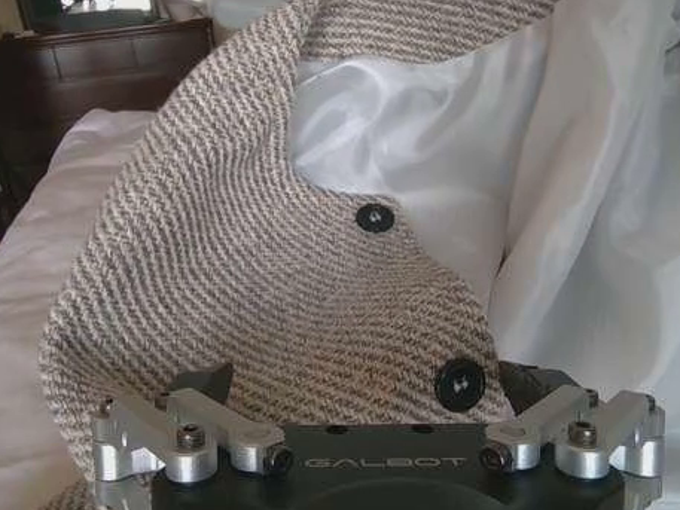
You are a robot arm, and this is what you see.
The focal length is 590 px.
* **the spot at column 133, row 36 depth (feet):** 9.4
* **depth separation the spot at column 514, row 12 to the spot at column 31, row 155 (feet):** 8.6
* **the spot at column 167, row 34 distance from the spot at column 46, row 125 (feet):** 2.5
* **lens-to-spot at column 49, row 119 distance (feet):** 9.5
